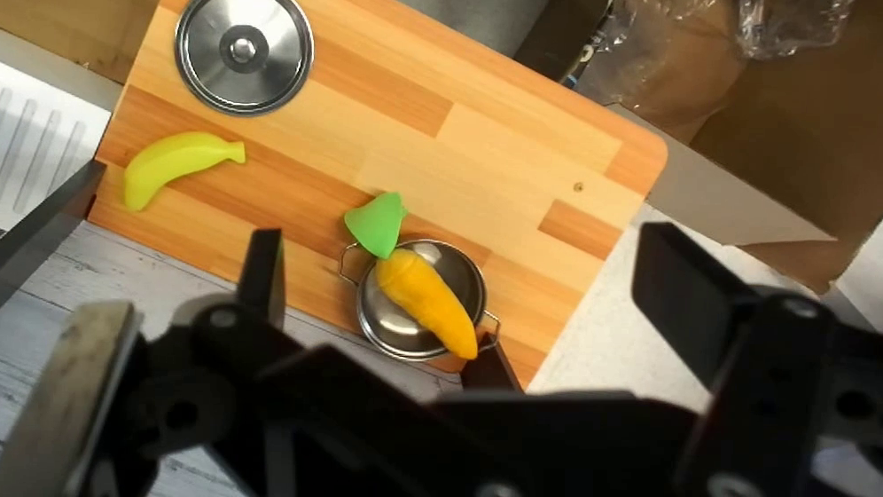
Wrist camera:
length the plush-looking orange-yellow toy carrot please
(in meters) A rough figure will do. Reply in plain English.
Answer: Around 0.09 metres, longest side.
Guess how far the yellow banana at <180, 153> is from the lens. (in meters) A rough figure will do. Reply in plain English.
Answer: 0.47 metres, roughly.
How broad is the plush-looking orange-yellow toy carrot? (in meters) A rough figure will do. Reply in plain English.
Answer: It's about 0.03 metres across.
